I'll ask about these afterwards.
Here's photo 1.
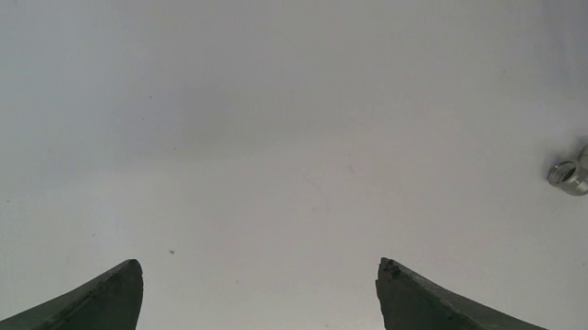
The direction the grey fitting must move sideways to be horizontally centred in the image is left.
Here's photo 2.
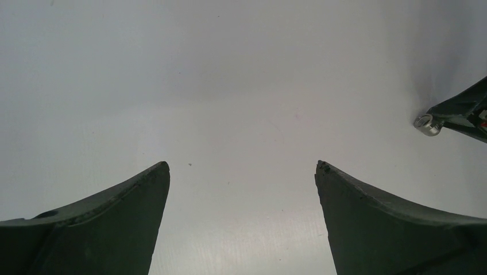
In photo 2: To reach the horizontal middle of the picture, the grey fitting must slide left.
